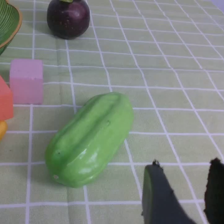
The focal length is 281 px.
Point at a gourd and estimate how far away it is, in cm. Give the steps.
Pixel: (89, 140)
Edges: (70, 120), (112, 157)
Span in pixels = sqrt((112 - 70)^2 + (157 - 120)^2) = 56 px
True span: about 4.8 cm
Depth = focal length * true span / span in pixels = 281 * 4.8 / 56 = 24.1 cm
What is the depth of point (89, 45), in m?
0.425
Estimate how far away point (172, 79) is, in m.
0.381
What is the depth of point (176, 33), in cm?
48.3
